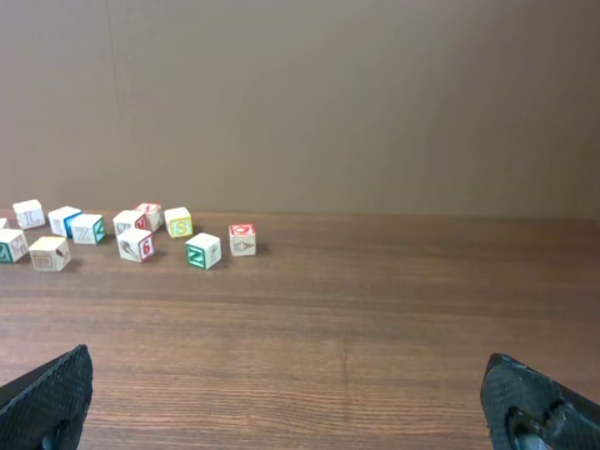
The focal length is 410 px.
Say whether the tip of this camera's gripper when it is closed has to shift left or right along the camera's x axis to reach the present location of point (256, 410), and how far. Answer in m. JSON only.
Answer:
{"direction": "left", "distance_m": 0.029}

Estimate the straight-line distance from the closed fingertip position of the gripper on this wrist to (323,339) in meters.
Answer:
0.291

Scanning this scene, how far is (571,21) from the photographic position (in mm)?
531

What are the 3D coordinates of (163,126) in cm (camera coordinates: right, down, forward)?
(-19.5, -14.0, 57.0)

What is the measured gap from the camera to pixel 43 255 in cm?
45.0

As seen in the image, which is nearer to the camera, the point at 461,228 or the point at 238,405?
the point at 238,405

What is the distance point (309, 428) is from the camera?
291mm

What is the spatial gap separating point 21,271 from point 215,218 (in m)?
0.255

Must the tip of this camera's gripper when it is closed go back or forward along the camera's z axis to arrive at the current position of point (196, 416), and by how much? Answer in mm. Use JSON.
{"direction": "forward", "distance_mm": 200}

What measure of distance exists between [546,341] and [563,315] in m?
0.058

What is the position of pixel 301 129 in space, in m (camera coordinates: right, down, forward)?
(0.002, -0.136, 0.578)

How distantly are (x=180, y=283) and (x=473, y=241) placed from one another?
39.1 cm

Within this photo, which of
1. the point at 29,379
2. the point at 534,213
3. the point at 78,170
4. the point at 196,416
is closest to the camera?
the point at 29,379

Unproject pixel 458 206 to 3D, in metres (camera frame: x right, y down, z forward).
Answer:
(0.246, -0.028, 0.639)

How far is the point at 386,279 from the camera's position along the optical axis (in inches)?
18.53

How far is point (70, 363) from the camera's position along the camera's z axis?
8.5cm

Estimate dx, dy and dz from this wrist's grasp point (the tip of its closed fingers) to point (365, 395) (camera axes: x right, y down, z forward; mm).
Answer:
(55, 100, 225)

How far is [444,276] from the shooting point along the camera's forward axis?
1.579ft

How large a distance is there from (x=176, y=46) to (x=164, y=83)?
1.99 inches

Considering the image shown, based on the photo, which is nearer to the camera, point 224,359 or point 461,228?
point 224,359

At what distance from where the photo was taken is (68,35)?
1.684ft

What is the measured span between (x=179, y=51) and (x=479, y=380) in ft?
1.666

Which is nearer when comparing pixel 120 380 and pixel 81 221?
pixel 120 380

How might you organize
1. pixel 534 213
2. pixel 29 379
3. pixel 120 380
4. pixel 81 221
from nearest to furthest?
pixel 29 379 → pixel 120 380 → pixel 81 221 → pixel 534 213

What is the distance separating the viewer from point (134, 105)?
556 millimetres

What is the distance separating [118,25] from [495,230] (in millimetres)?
591

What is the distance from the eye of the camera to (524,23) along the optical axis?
1.737ft
